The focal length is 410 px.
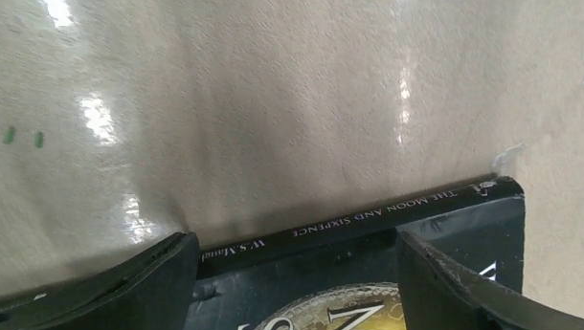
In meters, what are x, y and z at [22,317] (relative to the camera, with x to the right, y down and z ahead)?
(-0.048, 0.027, 0.075)

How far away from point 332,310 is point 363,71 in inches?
3.64

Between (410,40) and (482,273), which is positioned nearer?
(410,40)

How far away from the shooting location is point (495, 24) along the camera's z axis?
14.2cm

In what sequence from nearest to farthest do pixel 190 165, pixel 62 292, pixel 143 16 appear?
pixel 62 292 → pixel 143 16 → pixel 190 165

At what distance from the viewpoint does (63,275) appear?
0.157 metres

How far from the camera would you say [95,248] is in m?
0.154

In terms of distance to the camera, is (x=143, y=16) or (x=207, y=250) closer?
(x=143, y=16)

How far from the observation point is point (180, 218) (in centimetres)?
15.4

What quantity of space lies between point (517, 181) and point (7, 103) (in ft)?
0.624

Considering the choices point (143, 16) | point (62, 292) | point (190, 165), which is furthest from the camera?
point (190, 165)

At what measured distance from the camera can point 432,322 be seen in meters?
0.101

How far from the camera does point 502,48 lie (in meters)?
0.146

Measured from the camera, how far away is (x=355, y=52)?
5.47 inches

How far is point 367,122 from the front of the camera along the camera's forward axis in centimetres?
15.0

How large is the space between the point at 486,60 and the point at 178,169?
0.388ft

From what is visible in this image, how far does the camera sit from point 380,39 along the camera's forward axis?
139 millimetres

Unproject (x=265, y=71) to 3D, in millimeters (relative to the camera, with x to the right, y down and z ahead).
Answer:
(-8, -31, 137)

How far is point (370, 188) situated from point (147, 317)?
0.304ft

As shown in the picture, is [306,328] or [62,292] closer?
[62,292]

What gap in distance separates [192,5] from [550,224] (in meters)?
0.179

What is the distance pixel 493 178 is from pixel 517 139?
0.061 ft

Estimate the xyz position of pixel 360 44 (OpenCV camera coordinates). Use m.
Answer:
(0.023, -0.041, 0.138)
